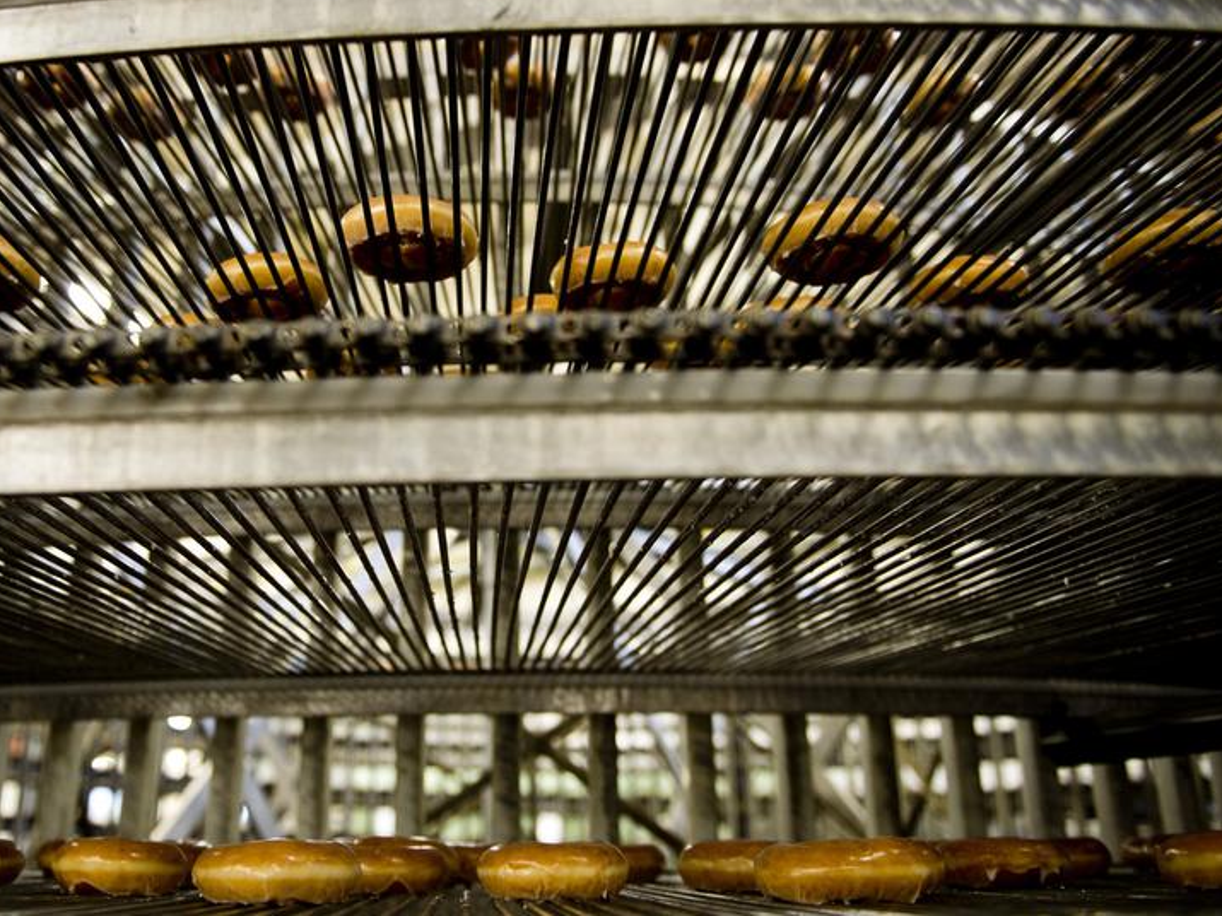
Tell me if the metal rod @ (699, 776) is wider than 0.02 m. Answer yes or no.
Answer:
yes
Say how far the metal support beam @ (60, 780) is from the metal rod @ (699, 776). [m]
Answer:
Close to 0.733 m.
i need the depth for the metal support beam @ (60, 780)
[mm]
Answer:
Somewhere near 1494 mm.
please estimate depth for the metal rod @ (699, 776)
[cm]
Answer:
That's 144.0 cm.
